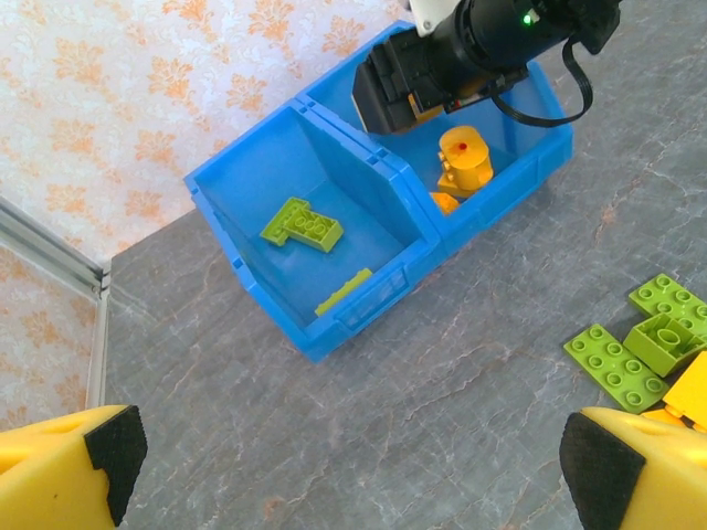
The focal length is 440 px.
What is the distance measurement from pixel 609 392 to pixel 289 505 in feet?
0.829

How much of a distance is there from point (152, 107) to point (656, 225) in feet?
1.835

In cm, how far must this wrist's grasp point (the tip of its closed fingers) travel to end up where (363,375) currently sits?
29.6

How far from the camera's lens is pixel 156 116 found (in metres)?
0.549

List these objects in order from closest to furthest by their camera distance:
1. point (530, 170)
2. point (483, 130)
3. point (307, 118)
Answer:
1. point (530, 170)
2. point (307, 118)
3. point (483, 130)

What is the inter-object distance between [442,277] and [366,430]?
154 mm

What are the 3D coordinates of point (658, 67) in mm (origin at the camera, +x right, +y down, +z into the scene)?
(330, -210, 457)

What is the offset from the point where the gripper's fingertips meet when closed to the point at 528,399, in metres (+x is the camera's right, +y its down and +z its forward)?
(0.133, 0.064, 0.228)

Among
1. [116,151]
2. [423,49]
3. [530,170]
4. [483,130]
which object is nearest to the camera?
[423,49]

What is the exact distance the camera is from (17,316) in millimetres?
532

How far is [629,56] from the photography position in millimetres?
482

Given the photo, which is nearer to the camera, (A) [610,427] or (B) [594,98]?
(A) [610,427]

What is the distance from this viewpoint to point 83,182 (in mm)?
578

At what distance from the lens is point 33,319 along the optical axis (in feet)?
1.813

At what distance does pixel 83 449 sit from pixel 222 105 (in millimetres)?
560

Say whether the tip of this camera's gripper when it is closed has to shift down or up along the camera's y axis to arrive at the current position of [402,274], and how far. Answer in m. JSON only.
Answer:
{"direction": "up", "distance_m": 0.027}

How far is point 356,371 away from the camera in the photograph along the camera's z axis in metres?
0.388

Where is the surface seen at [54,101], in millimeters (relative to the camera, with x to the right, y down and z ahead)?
(-343, -193, 503)

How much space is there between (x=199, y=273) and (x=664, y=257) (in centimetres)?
48.5

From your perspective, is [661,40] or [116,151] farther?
[116,151]

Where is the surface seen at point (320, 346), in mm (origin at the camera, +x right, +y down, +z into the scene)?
(-23, 68, 368)

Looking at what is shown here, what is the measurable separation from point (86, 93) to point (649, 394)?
62.5cm

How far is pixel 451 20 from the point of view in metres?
0.291

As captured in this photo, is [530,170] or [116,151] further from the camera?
[116,151]

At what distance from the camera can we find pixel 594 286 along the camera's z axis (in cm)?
35.1

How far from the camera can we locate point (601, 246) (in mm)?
368

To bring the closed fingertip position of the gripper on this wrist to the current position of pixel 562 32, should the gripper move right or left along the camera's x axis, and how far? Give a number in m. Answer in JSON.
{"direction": "right", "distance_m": 0.119}
